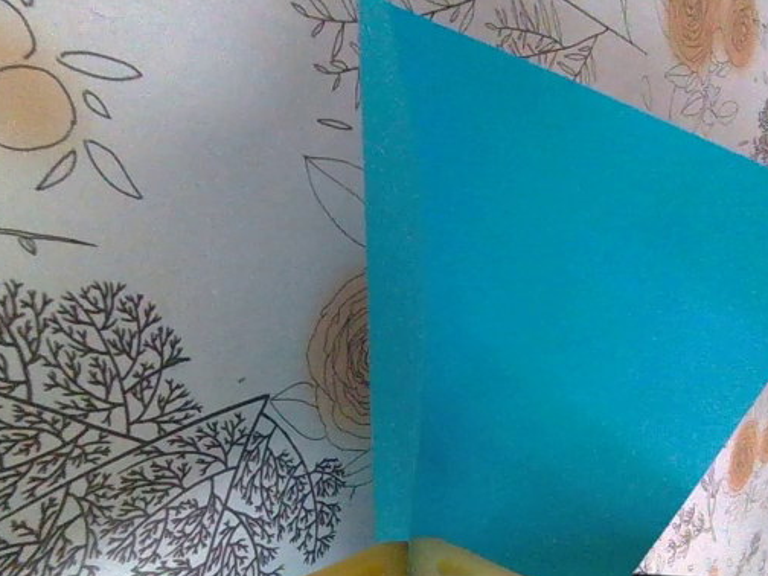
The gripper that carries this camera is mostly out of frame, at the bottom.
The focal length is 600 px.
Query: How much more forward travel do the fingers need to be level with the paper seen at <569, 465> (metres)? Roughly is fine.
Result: Around 0.02 m to go.
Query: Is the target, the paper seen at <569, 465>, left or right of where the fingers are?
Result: right
